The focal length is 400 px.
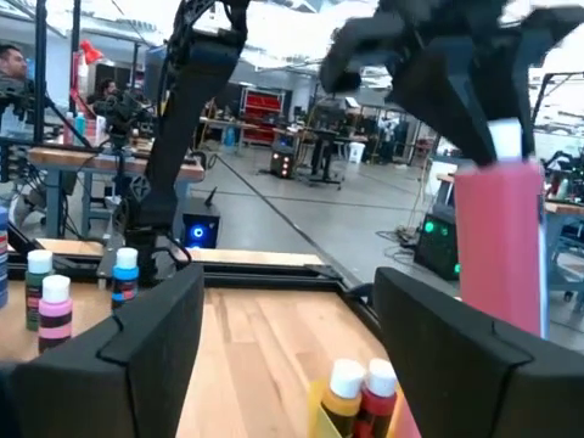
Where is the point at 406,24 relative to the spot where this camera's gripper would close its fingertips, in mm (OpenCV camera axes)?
(65, -130, 123)

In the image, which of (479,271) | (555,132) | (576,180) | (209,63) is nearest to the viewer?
(479,271)

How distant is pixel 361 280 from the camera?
3.157m

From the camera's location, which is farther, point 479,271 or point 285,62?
point 285,62

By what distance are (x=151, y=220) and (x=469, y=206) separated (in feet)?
1.565

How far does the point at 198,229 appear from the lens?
2.394 m

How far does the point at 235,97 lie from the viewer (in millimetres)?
5650

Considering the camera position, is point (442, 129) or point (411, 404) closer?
point (411, 404)

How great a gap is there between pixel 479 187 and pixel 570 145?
4088 mm

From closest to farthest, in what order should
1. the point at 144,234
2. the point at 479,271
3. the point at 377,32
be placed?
the point at 377,32 < the point at 479,271 < the point at 144,234

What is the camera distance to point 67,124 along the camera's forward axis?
1.808 meters

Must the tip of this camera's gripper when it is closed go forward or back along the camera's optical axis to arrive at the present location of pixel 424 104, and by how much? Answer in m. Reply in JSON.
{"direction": "forward", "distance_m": 0.155}

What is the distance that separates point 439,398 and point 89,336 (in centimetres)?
6.6

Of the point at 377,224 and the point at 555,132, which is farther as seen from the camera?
the point at 377,224

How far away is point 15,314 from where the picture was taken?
19.48 inches

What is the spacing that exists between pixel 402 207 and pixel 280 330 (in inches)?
211.15

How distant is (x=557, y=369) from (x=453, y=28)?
0.824 ft

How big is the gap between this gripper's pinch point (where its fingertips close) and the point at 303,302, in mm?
599

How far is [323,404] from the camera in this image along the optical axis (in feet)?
1.178

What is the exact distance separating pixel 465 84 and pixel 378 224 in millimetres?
4744

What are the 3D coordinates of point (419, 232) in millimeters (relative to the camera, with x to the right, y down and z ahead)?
(1218, 134, 3956)

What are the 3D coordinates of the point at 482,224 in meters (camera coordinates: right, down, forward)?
(0.117, 0.003, 0.255)

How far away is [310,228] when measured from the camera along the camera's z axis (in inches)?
168.52

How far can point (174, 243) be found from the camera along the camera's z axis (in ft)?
2.129

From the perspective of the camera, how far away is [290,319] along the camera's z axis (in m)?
0.628

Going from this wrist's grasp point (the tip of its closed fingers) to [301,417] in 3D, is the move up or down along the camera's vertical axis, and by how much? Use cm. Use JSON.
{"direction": "down", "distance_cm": 19.4}

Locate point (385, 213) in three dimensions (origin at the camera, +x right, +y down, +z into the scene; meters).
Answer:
(1.228, -0.076, 5.434)
